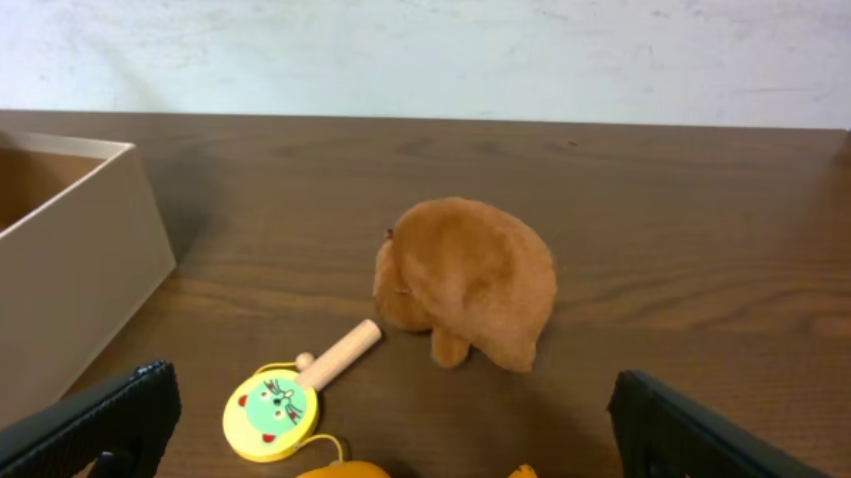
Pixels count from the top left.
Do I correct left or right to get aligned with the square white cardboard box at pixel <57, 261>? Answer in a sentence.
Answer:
Compared with the jaws, the square white cardboard box at pixel <57, 261> is off to the left.
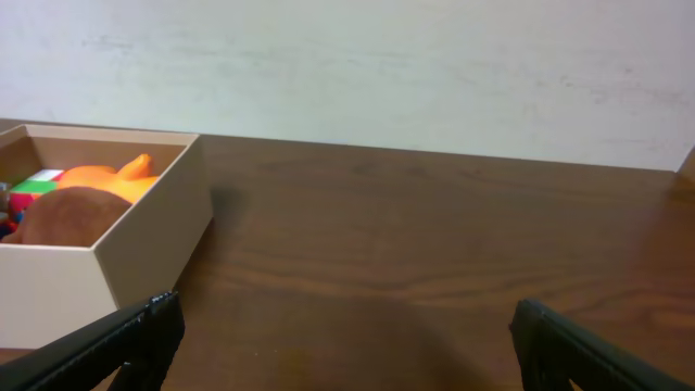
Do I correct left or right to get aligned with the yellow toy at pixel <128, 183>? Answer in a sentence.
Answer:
Compared with the jaws, the yellow toy at pixel <128, 183> is off to the left.
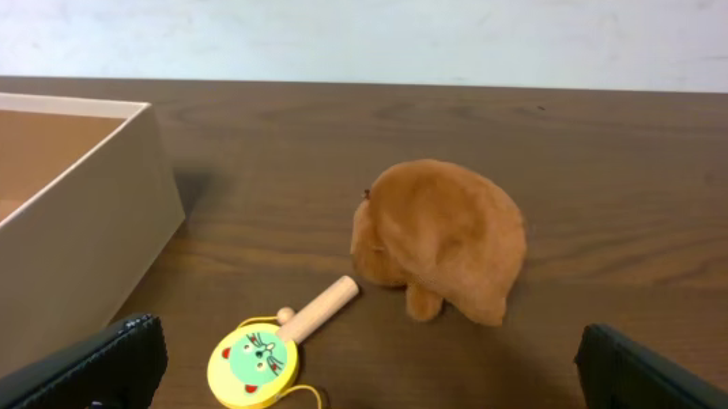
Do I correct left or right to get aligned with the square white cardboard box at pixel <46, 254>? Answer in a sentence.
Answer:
Compared with the jaws, the square white cardboard box at pixel <46, 254> is off to the left.
